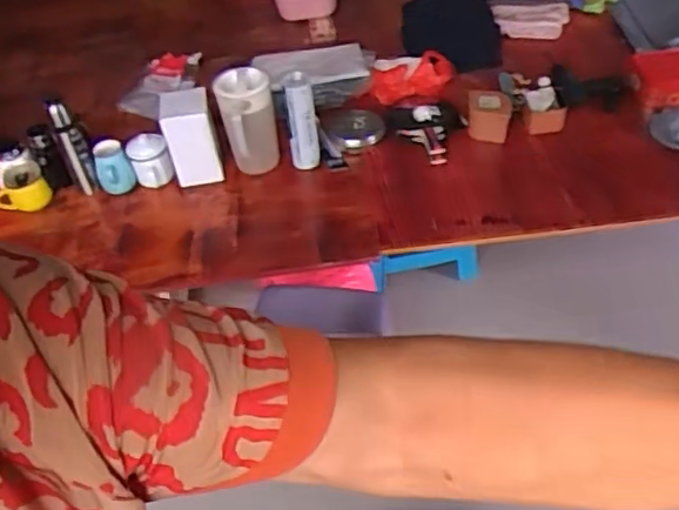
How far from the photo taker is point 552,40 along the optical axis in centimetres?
212.2

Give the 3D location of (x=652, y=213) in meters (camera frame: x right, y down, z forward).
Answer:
(0.698, -0.093, 1.572)

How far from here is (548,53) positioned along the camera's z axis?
2.112m

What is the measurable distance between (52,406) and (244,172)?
4.840 ft

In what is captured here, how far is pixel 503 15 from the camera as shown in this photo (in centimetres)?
203.3

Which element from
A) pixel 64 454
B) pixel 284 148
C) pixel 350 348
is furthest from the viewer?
pixel 284 148

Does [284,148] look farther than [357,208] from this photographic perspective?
Yes

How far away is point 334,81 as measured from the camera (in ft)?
6.159

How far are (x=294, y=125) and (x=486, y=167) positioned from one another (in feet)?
1.547

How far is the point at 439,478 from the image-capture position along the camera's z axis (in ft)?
0.948

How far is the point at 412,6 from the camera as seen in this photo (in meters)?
1.948

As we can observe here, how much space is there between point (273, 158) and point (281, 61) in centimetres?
43.9

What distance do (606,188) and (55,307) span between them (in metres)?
1.575

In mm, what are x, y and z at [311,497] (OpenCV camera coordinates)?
(-65, 569, 1657)

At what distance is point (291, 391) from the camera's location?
264 millimetres

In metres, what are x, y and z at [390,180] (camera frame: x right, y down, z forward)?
(0.125, -0.182, 1.721)

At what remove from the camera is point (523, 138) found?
5.654 feet

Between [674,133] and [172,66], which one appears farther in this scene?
[172,66]

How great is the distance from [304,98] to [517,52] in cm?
82.8

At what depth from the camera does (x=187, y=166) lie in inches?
64.94

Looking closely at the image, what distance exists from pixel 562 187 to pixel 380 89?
1.798 feet

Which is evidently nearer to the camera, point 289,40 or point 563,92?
point 563,92

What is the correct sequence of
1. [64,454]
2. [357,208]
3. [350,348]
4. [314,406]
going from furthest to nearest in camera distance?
[357,208] → [350,348] → [314,406] → [64,454]
